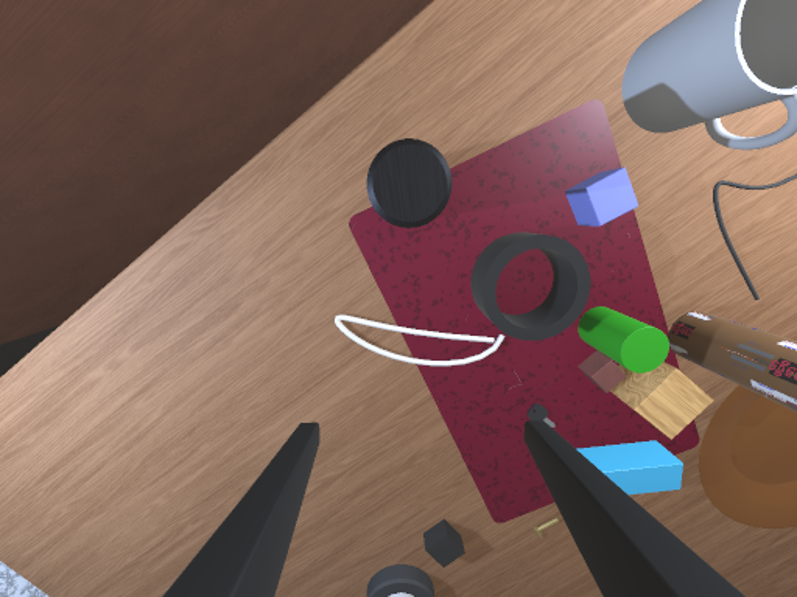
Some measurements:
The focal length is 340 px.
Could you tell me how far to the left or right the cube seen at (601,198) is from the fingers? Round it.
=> right by 0.17 meters
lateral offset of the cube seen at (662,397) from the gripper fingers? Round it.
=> right by 0.25 meters
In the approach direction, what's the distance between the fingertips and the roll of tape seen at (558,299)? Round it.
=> 0.22 meters
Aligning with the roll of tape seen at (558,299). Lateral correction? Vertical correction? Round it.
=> right by 0.15 meters, up by 0.01 meters
